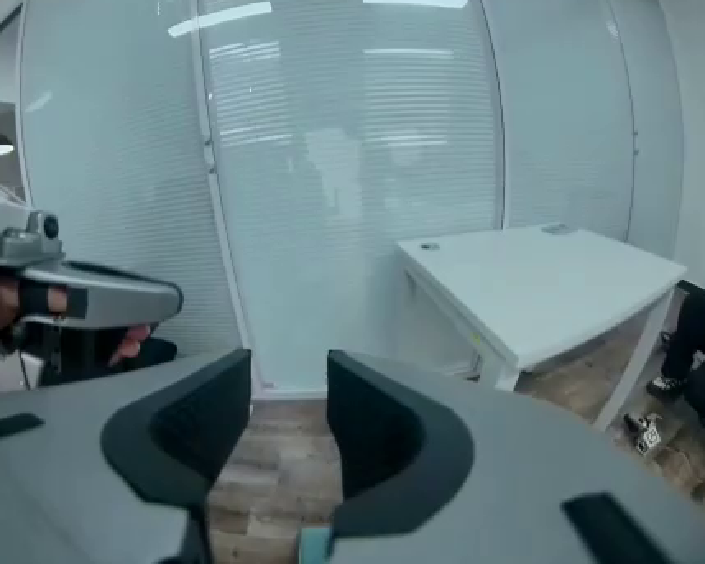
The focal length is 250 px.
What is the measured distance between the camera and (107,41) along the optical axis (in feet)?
1.229

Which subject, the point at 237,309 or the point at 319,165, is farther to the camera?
the point at 237,309

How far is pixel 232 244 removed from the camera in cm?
84.6

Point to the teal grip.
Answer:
(311,553)

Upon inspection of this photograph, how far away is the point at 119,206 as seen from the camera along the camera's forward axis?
0.696 meters

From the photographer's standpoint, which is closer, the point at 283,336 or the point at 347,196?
the point at 347,196

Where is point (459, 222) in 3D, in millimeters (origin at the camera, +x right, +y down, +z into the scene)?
(415, -213, 927)

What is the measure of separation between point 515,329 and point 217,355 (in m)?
0.467

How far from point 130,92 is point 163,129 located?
230 mm

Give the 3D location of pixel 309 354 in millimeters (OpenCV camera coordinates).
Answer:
(-181, 325, 1094)

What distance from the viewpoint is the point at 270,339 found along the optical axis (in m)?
1.042

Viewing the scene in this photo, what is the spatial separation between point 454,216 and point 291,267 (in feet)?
2.117

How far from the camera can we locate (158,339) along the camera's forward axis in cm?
82.5

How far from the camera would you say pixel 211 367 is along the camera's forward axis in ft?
0.292

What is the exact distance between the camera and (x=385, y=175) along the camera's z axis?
81.9 centimetres

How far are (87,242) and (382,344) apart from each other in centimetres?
144.1

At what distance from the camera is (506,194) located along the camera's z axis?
2.928ft
